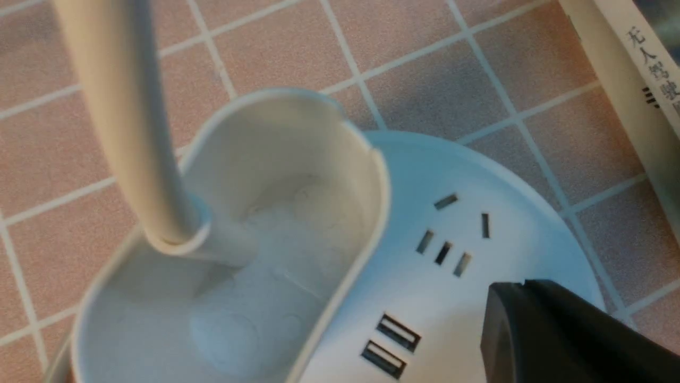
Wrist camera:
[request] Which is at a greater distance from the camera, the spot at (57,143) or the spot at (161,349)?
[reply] The spot at (57,143).
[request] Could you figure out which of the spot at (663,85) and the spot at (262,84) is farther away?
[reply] The spot at (262,84).
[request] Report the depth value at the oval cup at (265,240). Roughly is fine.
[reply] About 6 inches.
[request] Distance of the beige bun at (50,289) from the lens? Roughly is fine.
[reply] There isn't a beige bun in this view.
